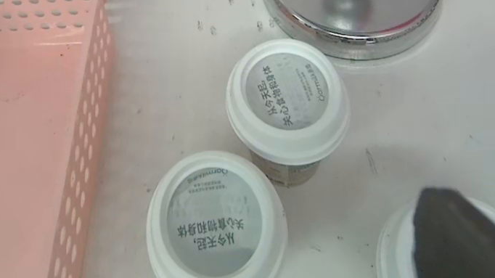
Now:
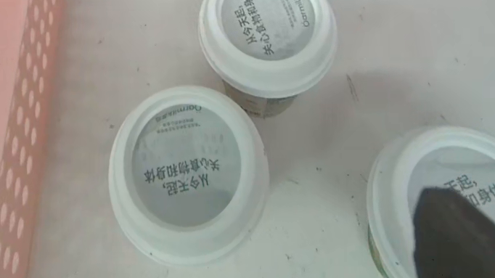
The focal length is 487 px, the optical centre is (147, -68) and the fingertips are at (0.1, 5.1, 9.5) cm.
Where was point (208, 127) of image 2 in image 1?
[234, 189]
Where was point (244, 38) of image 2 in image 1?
[266, 110]
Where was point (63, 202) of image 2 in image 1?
[107, 264]
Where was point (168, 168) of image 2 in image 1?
[198, 225]
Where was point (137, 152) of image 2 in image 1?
[171, 209]
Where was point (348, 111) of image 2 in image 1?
[367, 183]
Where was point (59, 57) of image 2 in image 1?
[106, 127]
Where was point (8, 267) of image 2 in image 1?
out of view
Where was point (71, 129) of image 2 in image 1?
[115, 195]
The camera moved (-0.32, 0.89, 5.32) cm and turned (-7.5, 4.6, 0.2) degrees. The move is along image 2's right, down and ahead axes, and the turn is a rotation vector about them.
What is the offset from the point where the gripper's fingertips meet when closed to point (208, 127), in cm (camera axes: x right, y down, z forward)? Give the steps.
Same point in image 1: (234, 189)
Lens distortion: small, but non-square pixels can throw off triangulation
Estimated depth: about 23.2 cm
Right of the camera: about 2.9 cm
Down from the camera: about 8.6 cm
Offset = (right, down, depth) - fingertips = (2.9, 8.6, 23.2) - (0.1, 5.1, 9.5) = (2.8, 3.5, 13.7) cm
Between the fingers? no
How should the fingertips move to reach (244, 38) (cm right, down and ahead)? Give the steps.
Same point in image 1: (266, 110)
Lens distortion: small
Without the rotation = (266, 110) rotated by (7.5, -4.6, -0.2) degrees = (222, 38)
Parallax in x = 222 - 244 = -22 px
Pixels from centre = 222 - 147 = 75 px
Depth = (focal length * move right - pixels from centre * move ahead) / parallax = (487 * (-0.32) - 75 * 5.32) / (-22) = (-155.84 - 399) / (-22) = -554.84 / (-22) = 25.2 cm
Right of the camera: about 5.0 cm
Down from the camera: about 5.1 cm
Offset = (right, down, depth) - fingertips = (5.0, 5.1, 25.2) - (0.1, 5.1, 9.5) = (4.9, 0.0, 15.7) cm
Between the fingers? no
